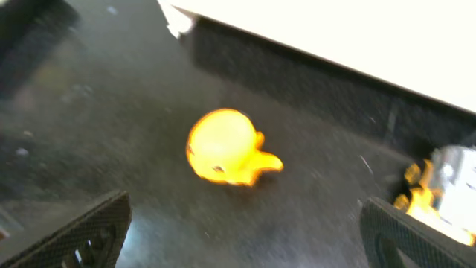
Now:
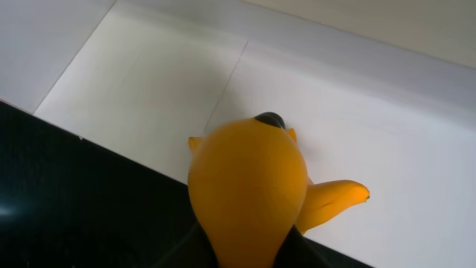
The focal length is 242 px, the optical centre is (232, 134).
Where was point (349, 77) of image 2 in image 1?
out of view
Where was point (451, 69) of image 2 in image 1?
out of view
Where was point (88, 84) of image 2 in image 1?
out of view
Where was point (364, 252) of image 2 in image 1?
[378, 69]
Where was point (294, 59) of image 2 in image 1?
out of view
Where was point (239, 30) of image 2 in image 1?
out of view
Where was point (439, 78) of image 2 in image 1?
out of view
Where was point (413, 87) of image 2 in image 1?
out of view
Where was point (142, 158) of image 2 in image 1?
[236, 24]
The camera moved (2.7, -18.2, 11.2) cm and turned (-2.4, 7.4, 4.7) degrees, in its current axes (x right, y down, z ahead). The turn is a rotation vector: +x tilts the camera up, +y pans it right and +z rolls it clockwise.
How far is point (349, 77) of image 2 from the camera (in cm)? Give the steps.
Match in image 1: out of view, so can't triangulate
Estimated depth ≈ 22.2 cm
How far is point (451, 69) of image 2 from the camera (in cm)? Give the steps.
Match in image 1: out of view, so can't triangulate
Estimated depth ≈ 21.9 cm
